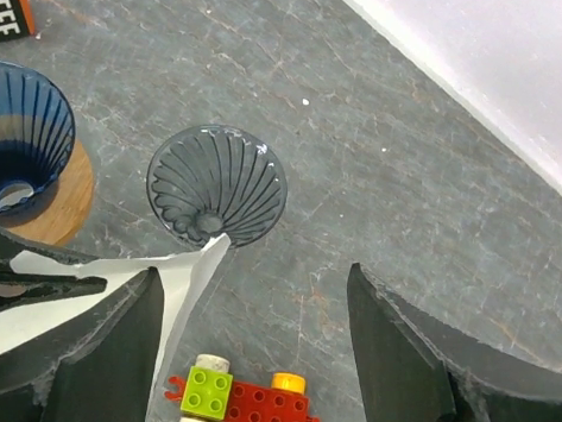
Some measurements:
Q1. farther from camera: pixel <159, 235> or pixel <411, 153>?
A1. Pixel <411, 153>

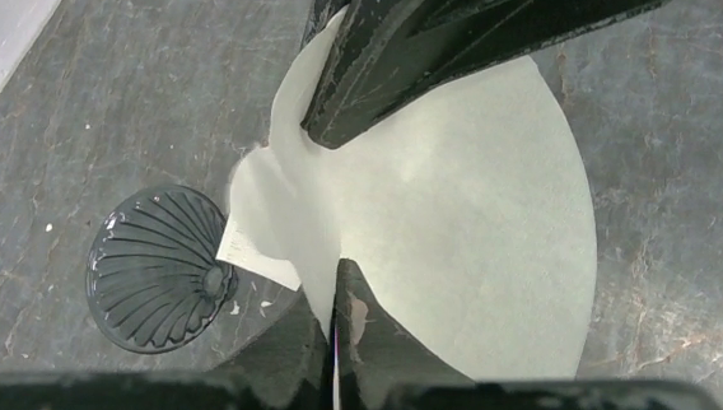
Q2. farther from camera: pixel <32, 359> or pixel <721, 310>?
A2. Pixel <32, 359>

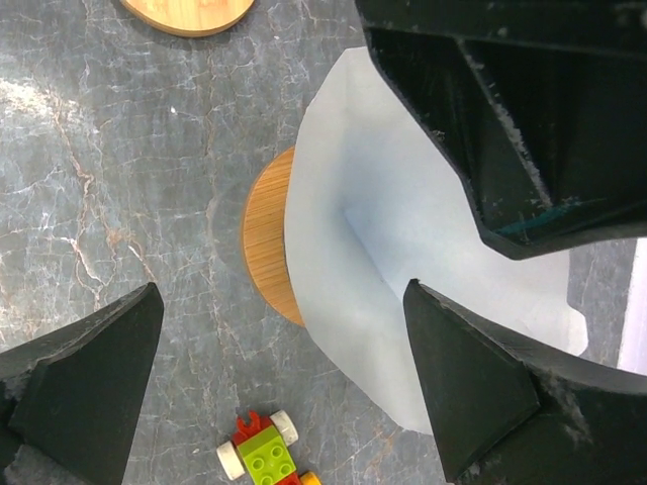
Q3. farther from camera: pixel <416, 83> or pixel <48, 37>?
A3. Pixel <48, 37>

